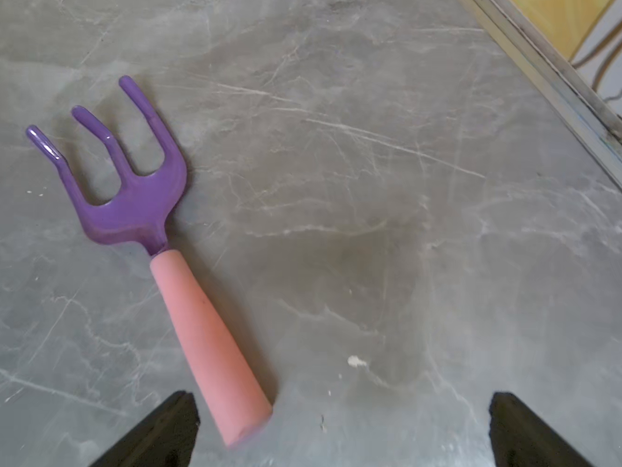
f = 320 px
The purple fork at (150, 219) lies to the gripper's left.
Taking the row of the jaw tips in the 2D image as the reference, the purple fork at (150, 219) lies above it.
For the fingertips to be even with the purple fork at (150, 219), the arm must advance 108 mm.
